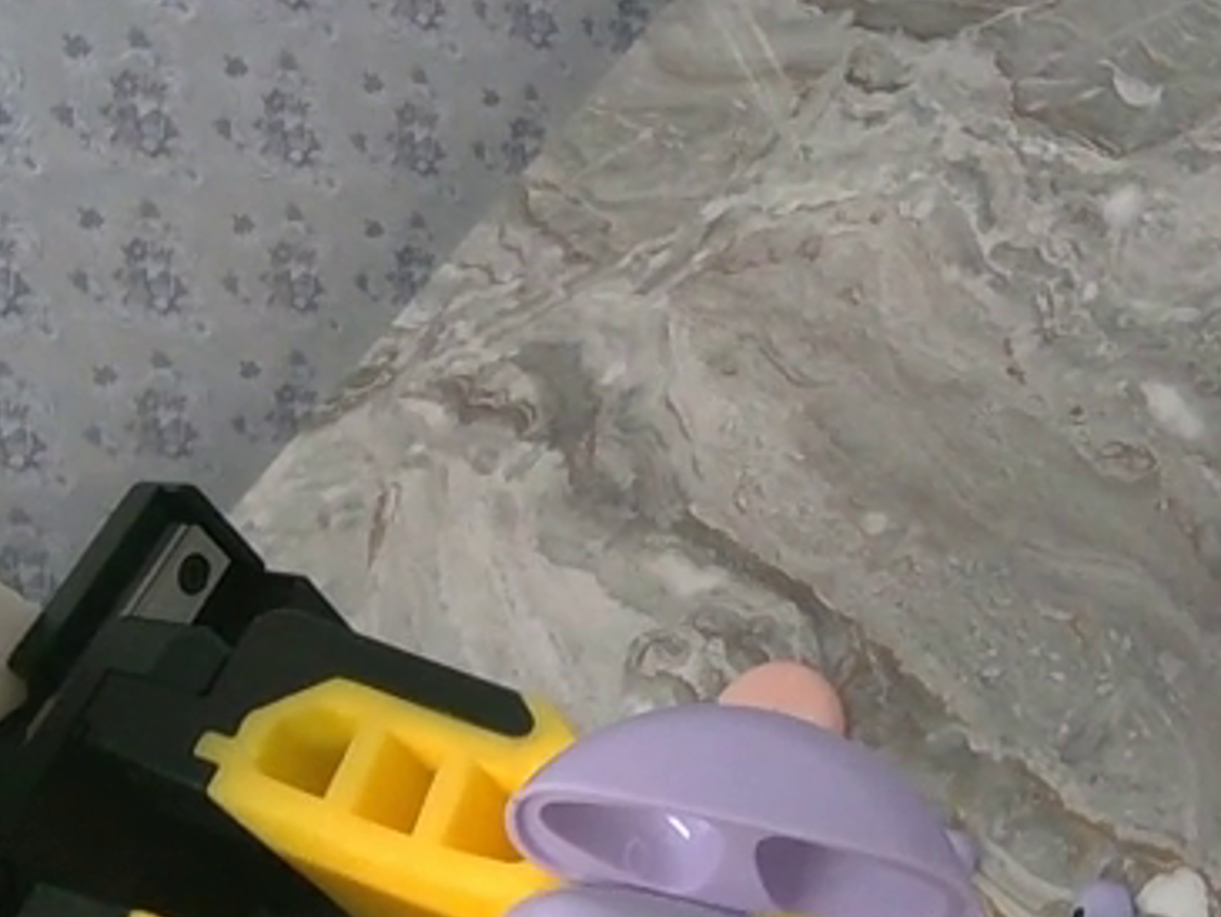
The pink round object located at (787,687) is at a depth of 18.0in.
